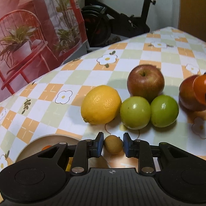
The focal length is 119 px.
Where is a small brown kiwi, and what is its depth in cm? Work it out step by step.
Position in the image: (113, 146)
Edge pixels: (113, 134), (113, 154)
Span in the image = 154 - 134 = 20 px
Real span: about 2.5 cm
Depth = focal length * real span / span in the image = 119 * 2.5 / 20 = 14.9 cm
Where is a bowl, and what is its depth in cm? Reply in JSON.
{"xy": [36, 146], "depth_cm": 15.5}
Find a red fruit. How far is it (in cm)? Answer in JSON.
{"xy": [188, 96], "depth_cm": 15.2}
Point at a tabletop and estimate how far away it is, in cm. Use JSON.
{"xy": [162, 52], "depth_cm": 28.7}
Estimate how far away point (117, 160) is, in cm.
15.1
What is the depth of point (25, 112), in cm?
23.3
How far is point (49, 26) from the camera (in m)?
0.614
